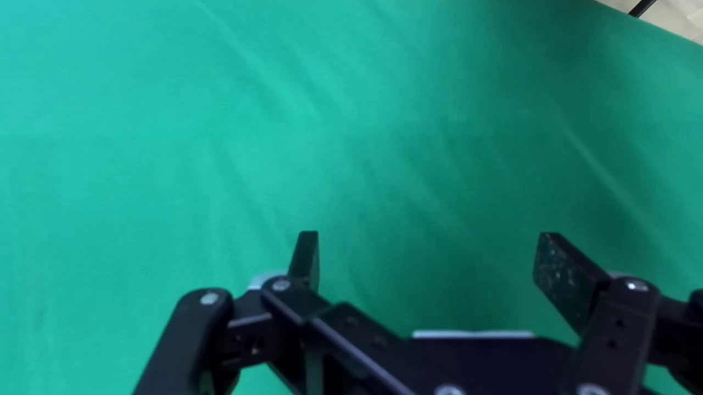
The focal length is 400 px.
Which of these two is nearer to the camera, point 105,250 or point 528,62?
point 105,250

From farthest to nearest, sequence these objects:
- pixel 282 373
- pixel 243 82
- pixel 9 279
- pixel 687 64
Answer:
pixel 687 64 → pixel 243 82 → pixel 9 279 → pixel 282 373

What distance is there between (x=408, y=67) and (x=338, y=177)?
12.3cm

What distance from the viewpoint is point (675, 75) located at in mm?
385

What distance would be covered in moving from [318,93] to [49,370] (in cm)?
26.5

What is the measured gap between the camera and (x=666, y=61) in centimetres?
39.1

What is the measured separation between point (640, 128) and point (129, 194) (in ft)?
1.40

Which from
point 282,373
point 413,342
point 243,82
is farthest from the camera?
point 243,82

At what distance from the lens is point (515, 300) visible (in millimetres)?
295

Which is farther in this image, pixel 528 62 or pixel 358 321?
pixel 528 62

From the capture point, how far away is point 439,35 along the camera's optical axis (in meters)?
0.37

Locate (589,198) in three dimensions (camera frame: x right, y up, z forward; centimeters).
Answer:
(19.2, 0.0, 32.9)

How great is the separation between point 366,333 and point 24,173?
1.036 ft

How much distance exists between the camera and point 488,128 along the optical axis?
1.120ft

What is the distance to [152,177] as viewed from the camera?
0.30m

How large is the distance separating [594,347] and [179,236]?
0.872 ft

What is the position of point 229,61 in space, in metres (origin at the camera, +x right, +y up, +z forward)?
(-0.105, 0.115, 0.337)

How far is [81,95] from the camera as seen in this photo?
31.4cm

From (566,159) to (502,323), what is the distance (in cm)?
15.1

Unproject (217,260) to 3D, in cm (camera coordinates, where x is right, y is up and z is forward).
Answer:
(-9.5, -4.3, 28.2)

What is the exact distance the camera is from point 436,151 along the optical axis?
32.8 cm

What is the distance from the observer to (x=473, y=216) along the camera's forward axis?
0.31 meters
